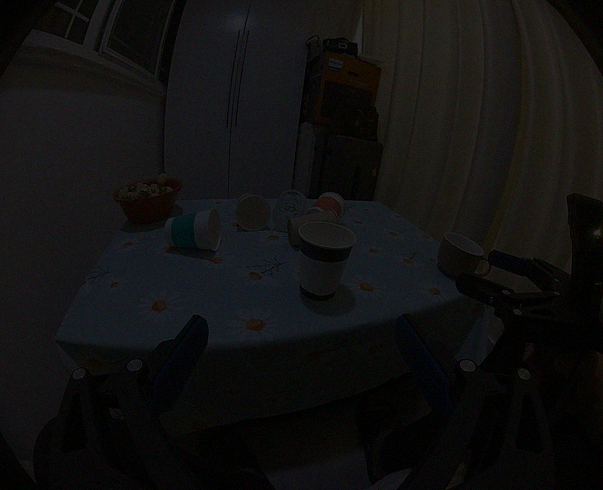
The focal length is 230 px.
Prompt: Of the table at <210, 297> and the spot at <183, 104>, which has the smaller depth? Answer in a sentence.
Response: Of the table at <210, 297> and the spot at <183, 104>, the lower depth value goes to the table at <210, 297>.

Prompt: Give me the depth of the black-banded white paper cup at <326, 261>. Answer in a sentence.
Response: Along the camera's viewing axis, the black-banded white paper cup at <326, 261> is 0.28 m out.

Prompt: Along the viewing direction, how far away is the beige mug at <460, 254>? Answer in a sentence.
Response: Looking through the camera, the beige mug at <460, 254> is about 0.37 m away.

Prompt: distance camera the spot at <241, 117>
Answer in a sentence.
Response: The image puts the spot at <241, 117> at a depth of 1.44 m.

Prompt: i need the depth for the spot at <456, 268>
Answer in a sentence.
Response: From the viewpoint of this photo, the spot at <456, 268> is 0.39 m away.

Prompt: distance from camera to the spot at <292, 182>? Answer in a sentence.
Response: Relative to the camera, the spot at <292, 182> sits at a depth of 1.84 m.

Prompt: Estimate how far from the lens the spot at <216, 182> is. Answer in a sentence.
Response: The z-distance from the camera to the spot at <216, 182> is 1.65 m.

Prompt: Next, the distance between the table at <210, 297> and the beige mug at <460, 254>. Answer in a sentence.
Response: In the real scene, the table at <210, 297> and the beige mug at <460, 254> are separated by 0.44 m, point to point.

